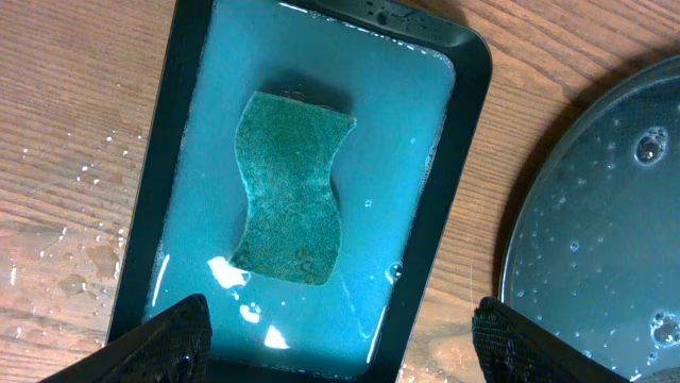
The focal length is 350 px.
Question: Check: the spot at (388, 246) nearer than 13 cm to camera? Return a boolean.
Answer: false

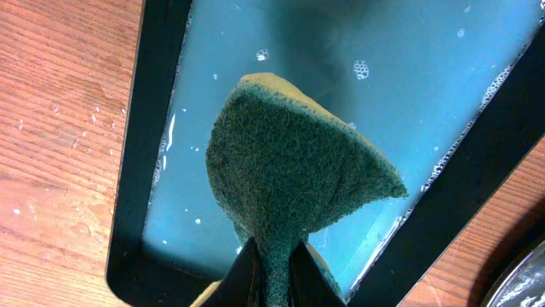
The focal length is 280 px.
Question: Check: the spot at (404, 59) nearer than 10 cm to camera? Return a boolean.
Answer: false

